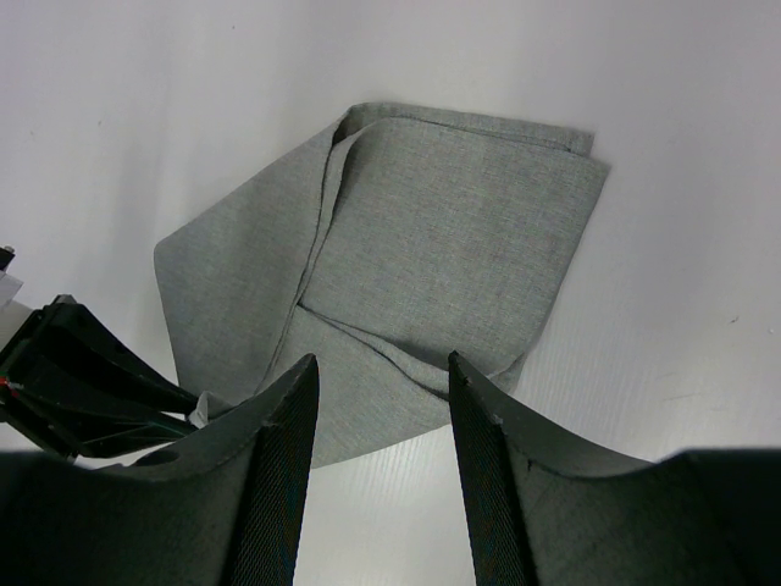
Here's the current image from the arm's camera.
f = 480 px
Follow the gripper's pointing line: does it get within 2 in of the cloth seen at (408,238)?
No.
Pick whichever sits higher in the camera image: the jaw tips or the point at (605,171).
The point at (605,171).
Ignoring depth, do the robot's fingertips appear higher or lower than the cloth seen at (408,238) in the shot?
Lower.
